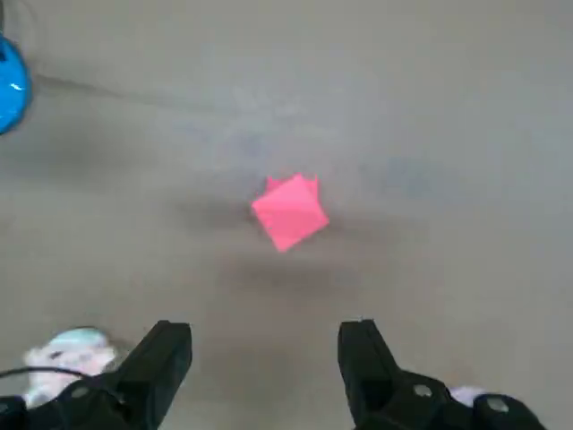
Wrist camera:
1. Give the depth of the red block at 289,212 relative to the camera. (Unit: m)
0.358
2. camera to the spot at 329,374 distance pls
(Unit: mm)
523
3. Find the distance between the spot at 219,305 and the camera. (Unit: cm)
49.9
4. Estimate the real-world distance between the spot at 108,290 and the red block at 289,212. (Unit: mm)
307
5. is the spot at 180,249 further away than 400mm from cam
Yes.
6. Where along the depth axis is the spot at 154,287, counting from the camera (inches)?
19.3
